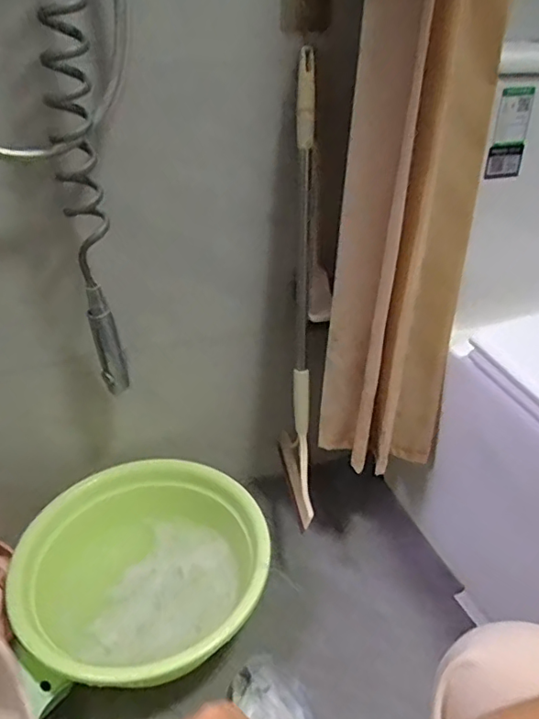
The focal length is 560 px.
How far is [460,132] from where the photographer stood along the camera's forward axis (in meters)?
0.65

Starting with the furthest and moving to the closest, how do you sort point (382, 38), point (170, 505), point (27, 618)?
1. point (170, 505)
2. point (27, 618)
3. point (382, 38)

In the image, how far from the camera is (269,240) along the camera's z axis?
2.792 feet

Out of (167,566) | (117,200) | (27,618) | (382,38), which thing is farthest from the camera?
(167,566)

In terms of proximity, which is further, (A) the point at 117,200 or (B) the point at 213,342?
(B) the point at 213,342

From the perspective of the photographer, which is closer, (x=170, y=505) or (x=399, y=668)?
(x=399, y=668)

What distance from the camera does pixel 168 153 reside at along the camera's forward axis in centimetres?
78.4

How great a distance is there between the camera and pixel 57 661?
0.69m

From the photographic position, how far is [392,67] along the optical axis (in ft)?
2.12

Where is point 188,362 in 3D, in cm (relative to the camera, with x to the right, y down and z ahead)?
(-13.6, 0.5, 94.8)

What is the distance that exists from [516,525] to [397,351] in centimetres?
31.1

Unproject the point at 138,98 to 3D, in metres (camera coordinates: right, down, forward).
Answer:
(-0.171, -0.342, 0.741)

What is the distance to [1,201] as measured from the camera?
0.71m

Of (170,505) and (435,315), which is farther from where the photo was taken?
(170,505)

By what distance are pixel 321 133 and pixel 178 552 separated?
26.82 inches

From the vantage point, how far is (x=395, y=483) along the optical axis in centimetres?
102.9

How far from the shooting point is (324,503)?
100.6 cm

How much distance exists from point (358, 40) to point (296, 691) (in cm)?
83.5

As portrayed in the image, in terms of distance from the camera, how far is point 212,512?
982 millimetres

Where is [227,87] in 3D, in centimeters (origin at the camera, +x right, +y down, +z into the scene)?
(-5.3, -34.8, 72.2)

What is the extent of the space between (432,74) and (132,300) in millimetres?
525

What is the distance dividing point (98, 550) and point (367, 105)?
2.635 feet

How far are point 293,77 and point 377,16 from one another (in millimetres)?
121
